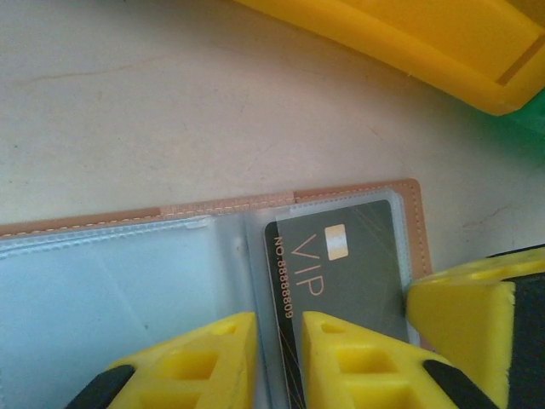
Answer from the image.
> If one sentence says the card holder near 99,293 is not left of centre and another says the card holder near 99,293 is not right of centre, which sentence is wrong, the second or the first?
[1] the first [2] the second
[1]
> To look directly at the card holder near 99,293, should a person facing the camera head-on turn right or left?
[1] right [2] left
[1]
